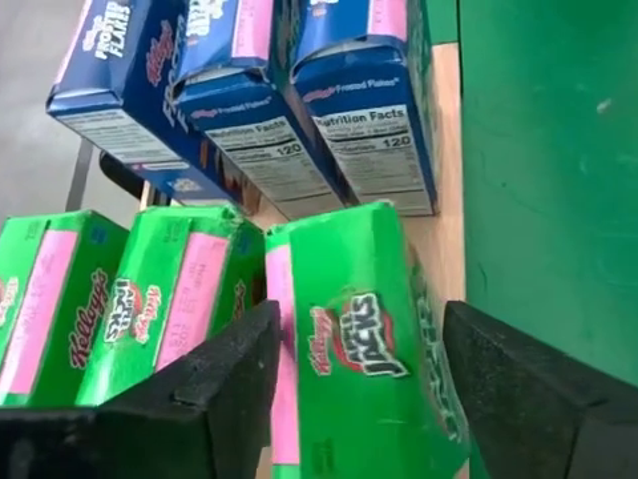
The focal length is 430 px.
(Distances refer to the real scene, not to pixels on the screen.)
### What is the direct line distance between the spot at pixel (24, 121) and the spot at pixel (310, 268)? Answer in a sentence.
I get 87.9 inches.

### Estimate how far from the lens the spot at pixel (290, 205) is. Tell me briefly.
9.4 inches.

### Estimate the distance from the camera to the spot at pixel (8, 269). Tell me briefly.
5.9 inches.

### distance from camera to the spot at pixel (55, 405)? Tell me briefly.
5.5 inches from the camera.

